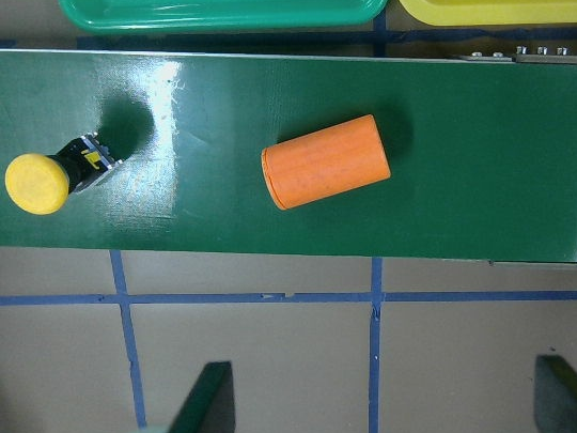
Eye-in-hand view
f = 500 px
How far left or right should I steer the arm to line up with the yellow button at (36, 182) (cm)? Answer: Just about 20.4 cm left.
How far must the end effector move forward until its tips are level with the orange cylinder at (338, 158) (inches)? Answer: Close to 7.2 in.
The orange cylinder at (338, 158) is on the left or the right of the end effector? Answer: Easy: left.
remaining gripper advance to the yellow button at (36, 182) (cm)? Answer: 15.4 cm.
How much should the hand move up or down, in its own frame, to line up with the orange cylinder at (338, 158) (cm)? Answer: The gripper should go 5.9 cm up.
